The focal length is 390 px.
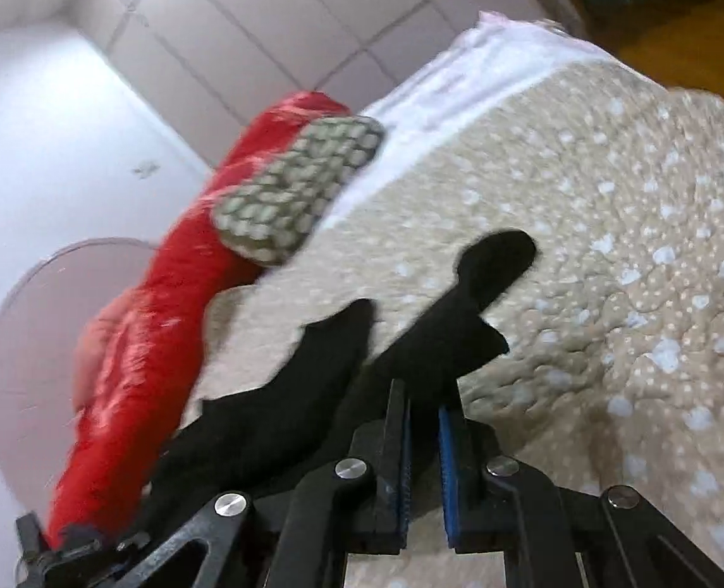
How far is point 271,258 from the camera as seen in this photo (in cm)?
73.3

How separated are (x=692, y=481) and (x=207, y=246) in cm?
84.1

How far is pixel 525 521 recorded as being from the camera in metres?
0.06

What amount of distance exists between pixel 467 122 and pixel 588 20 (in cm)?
236.3

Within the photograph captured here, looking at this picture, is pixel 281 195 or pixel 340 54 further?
pixel 340 54

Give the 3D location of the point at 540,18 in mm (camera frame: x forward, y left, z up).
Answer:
(1425, -833, 1380)

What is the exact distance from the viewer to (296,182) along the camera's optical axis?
78.7 centimetres

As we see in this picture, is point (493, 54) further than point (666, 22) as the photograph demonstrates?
No

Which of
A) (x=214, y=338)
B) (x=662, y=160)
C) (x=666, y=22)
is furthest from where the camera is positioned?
(x=666, y=22)

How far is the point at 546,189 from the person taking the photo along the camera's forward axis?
0.29m

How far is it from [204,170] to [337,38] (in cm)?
120.3

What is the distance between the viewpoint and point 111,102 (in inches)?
73.61

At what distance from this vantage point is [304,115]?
1.20 m

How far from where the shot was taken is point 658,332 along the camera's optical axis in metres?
0.15

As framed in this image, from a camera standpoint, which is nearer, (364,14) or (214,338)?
(214,338)

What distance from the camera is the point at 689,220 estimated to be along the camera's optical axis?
0.551 feet

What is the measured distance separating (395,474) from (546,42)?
0.84 m

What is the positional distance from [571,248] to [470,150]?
0.859 feet

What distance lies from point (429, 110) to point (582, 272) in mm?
664

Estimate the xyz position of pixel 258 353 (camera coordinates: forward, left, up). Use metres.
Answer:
(0.532, 0.146, -0.083)

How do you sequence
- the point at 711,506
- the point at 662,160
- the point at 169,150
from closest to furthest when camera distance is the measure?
the point at 711,506 < the point at 662,160 < the point at 169,150

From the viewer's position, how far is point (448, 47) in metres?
1.65

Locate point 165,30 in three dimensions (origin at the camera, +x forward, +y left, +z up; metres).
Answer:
(1.737, 1.251, 1.558)
